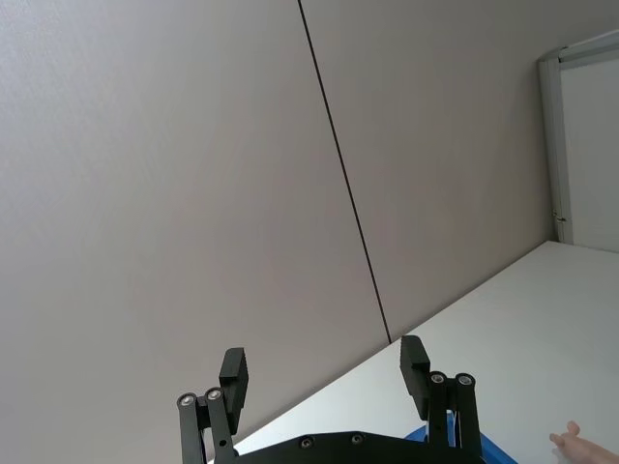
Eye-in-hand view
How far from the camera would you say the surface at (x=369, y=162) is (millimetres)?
About 551mm
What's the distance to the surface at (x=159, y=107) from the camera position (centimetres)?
About 41.6cm
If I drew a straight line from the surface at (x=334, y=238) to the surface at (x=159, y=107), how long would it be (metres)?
About 0.278m
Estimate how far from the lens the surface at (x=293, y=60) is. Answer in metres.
About 0.477m
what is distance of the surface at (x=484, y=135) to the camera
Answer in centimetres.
About 64.3cm
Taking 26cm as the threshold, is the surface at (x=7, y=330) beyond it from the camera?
Yes
